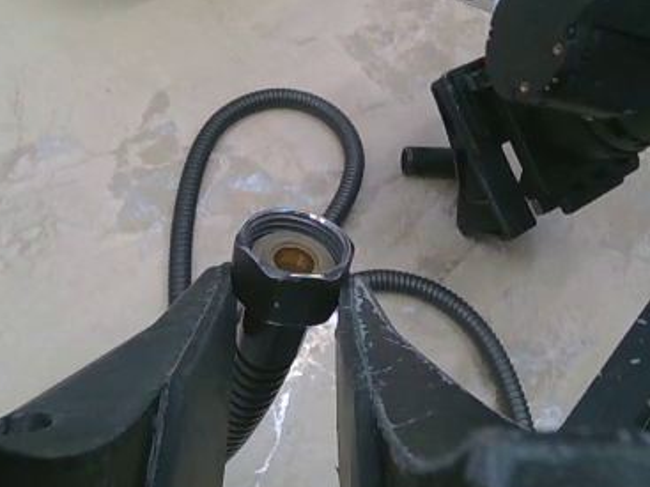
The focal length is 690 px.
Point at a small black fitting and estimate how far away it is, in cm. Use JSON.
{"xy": [294, 255], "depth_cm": 14.0}
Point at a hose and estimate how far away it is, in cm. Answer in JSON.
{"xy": [254, 388], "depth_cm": 14.7}
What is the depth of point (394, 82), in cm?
53.6
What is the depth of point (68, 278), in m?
0.397
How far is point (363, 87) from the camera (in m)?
0.527
